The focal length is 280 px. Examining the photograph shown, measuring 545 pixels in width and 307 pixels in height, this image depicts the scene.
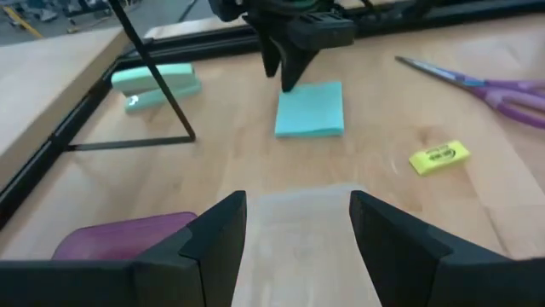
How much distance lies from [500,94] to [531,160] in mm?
79

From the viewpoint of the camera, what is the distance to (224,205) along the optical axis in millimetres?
91

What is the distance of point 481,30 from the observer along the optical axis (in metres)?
0.380

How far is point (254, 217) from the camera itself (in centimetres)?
25.6

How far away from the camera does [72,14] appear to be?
11.901ft

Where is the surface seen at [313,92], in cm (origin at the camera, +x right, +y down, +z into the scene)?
(4.8, -7.9, 34.1)

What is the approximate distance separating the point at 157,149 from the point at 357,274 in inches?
10.64

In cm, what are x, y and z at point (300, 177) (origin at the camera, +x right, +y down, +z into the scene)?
(2.5, 2.1, 27.6)

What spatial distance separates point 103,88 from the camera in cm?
46.7

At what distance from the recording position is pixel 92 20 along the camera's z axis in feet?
11.264

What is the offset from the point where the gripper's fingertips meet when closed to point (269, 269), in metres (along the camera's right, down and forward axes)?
(-0.014, 0.072, 0.110)

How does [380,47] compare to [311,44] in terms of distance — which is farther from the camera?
[380,47]

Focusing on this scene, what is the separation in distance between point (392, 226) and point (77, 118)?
482 millimetres

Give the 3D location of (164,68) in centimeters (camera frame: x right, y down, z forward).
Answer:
(-15.9, -12.7, 39.8)

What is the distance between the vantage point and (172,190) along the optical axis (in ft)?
0.976

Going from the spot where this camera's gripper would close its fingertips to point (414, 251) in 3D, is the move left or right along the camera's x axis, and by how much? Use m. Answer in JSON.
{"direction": "right", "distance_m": 0.023}

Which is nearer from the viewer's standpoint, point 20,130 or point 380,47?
point 20,130

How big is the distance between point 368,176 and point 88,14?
456.5cm

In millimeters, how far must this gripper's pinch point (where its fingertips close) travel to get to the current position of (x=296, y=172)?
172

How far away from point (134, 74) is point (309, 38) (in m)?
0.275

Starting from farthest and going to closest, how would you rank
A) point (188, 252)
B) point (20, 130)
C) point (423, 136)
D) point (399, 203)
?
point (423, 136) > point (399, 203) > point (20, 130) > point (188, 252)

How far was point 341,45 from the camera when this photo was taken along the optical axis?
24.7 centimetres

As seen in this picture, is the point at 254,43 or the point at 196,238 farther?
the point at 254,43

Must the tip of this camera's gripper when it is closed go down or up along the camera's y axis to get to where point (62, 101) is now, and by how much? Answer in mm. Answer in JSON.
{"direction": "up", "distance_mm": 55}

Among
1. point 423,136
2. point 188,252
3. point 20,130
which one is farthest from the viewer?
point 423,136

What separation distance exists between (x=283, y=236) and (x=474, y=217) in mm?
155

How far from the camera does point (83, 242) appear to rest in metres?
0.241
